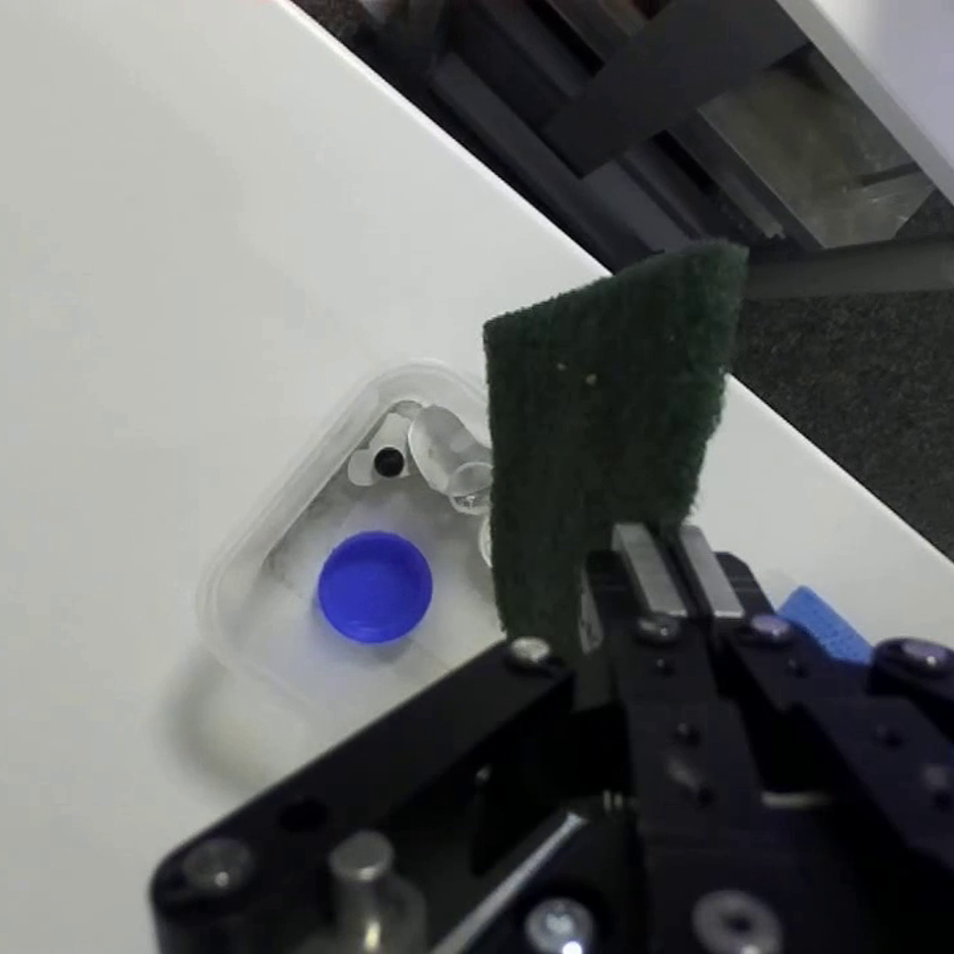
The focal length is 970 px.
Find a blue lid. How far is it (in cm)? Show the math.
Location: (374, 578)
Opposite edges: (318, 587), (431, 587)
Size in the image = 431 - 318 = 113 px
True size: about 3.8 cm
Distance = focal length * true size / size in the image = 970 * 3.8 / 113 = 32.6 cm
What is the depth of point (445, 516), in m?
0.340
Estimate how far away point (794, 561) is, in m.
0.367
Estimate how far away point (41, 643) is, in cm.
32.8
